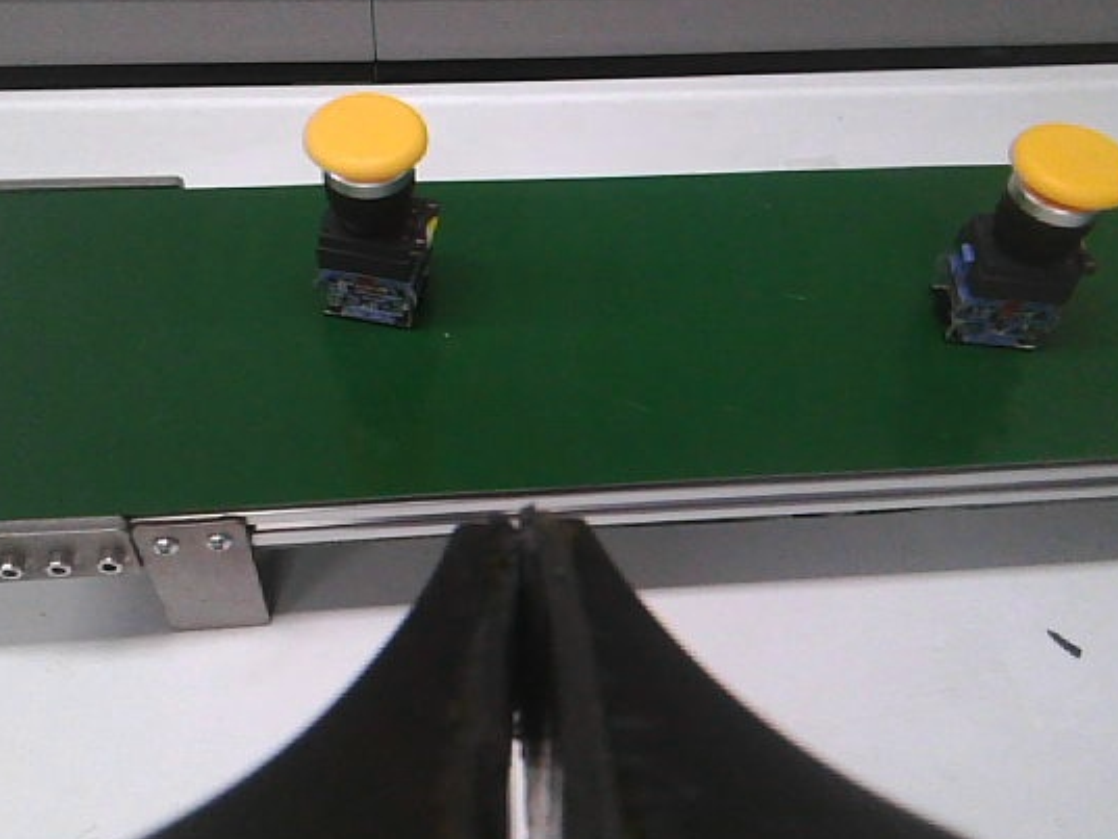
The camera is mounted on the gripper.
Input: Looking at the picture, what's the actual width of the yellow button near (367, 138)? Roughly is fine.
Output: 4 cm
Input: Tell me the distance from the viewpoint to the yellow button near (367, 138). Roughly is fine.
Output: 32 cm
